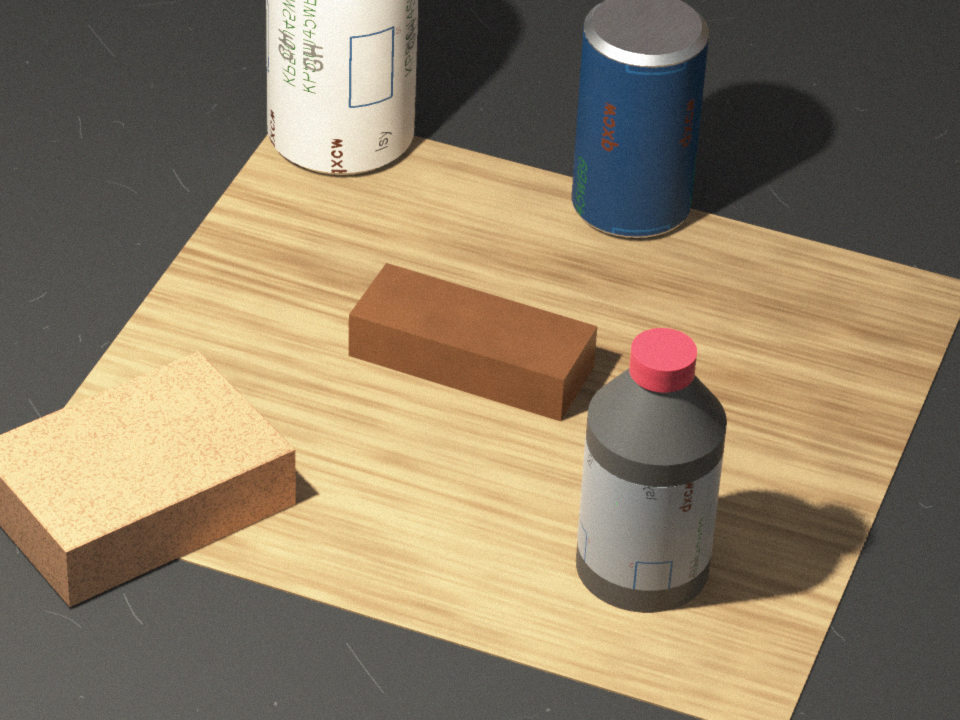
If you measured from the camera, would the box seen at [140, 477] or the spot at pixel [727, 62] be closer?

the box seen at [140, 477]

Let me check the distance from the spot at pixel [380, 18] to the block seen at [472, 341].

0.2 m

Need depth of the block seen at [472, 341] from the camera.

1.6 m

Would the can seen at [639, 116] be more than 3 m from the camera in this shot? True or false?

false

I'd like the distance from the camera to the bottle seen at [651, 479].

1.4 m

